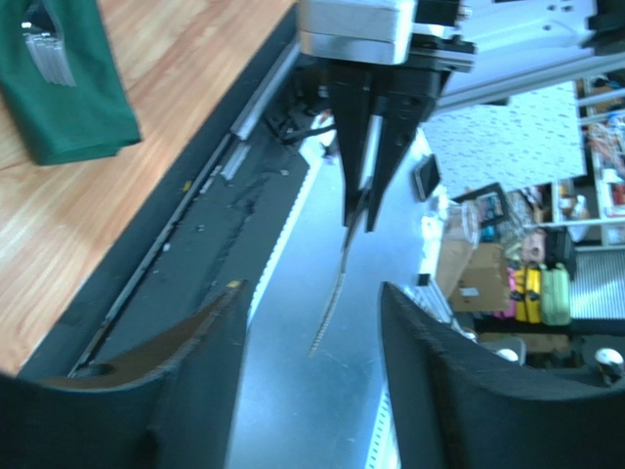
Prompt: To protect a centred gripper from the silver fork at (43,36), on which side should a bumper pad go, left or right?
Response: Left

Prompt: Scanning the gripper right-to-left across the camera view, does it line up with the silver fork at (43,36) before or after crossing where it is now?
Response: After

